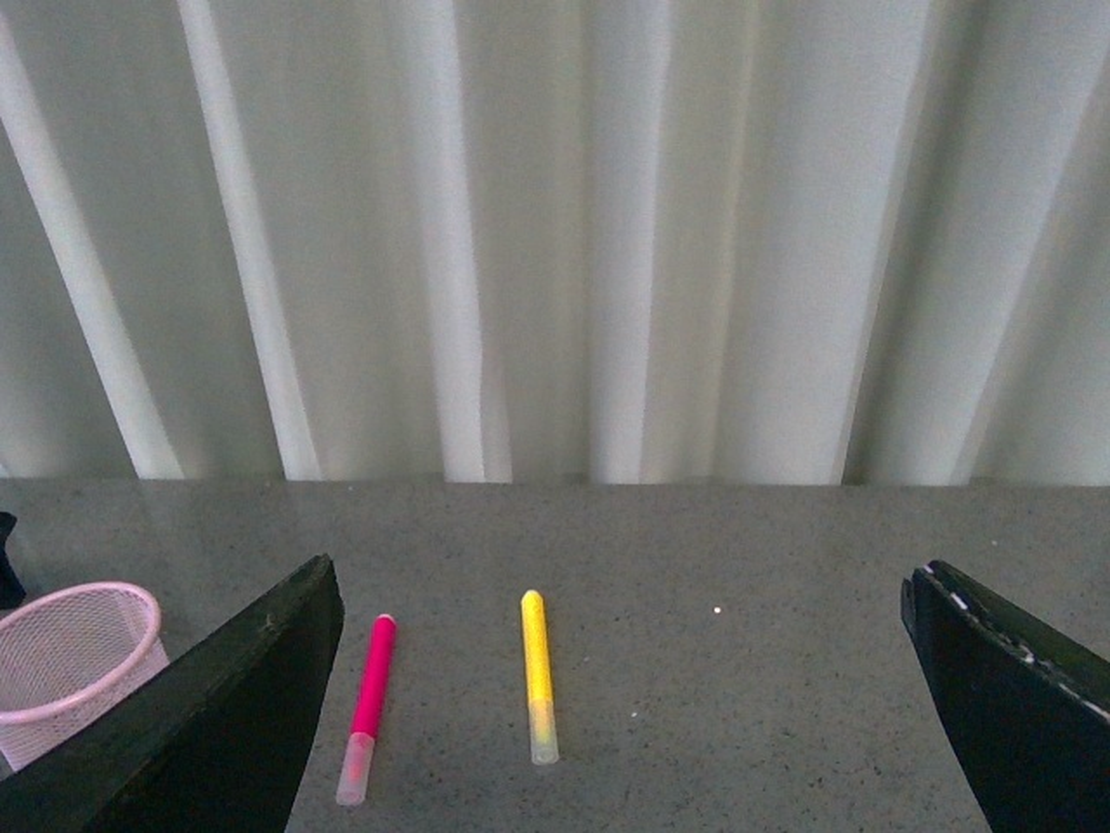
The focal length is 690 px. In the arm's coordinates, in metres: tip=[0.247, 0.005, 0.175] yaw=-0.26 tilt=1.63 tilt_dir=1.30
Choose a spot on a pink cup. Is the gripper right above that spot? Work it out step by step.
Pink cup: pixel (70, 669)
Where the gripper would land: below the image
Offset right in the image ≈ -0.281 m
Offset up in the image ≈ 0.197 m
Image right, in the arm's axes = (cos(yaw), sin(yaw)) = (cos(-0.26), sin(-0.26)) = (0.966, -0.257)
Image up, in the arm's axes = (-sin(yaw), cos(yaw)) = (0.257, 0.966)
Move = offset right × image right + offset up × image up = -0.281 × (0.966, -0.257) + 0.197 × (0.257, 0.966) = (-0.221, 0.263) m
Goal = tip + move = (0.247, 0.005) + (-0.221, 0.263) = (0.026, 0.268) m
Length of the move = √((-0.221)² + 0.263²) = 0.344 m
Lined up (within 0.02 m)? 0.344 ≥ 0.02, so no
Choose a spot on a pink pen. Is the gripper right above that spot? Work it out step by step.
Pink pen: pixel (363, 701)
Where the gripper would land: below the image
Offset right in the image ≈ -0.133 m
Offset up in the image ≈ 0.218 m
Image right, in the arm's axes = (cos(yaw), sin(yaw)) = (cos(-0.26), sin(-0.26)) = (0.966, -0.257)
Image up, in the arm's axes = (-sin(yaw), cos(yaw)) = (0.257, 0.966)
Move = offset right × image right + offset up × image up = -0.133 × (0.966, -0.257) + 0.218 × (0.257, 0.966) = (-0.072, 0.245) m
Goal = tip + move = (0.247, 0.005) + (-0.072, 0.245) = (0.175, 0.250) m
Length of the move = √((-0.072)² + 0.245²) = 0.255 m
Lined up (within 0.02 m)? 0.255 ≥ 0.02, so no
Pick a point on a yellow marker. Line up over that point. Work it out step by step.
Yellow marker: pixel (540, 675)
Where the gripper would land: below the image
Offset right in the image ≈ -0.025 m
Offset up in the image ≈ 0.238 m
Image right, in the arm's axes = (cos(yaw), sin(yaw)) = (cos(-0.26), sin(-0.26)) = (0.966, -0.257)
Image up, in the arm's axes = (-sin(yaw), cos(yaw)) = (0.257, 0.966)
Move = offset right × image right + offset up × image up = -0.025 × (0.966, -0.257) + 0.238 × (0.257, 0.966) = (0.037, 0.236) m
Goal = tip + move = (0.247, 0.005) + (0.037, 0.236) = (0.284, 0.241) m
Length of the move = √(0.037² + 0.236²) = 0.239 m
Lined up already (within 0.02 m)? 0.239 ≥ 0.02, so no
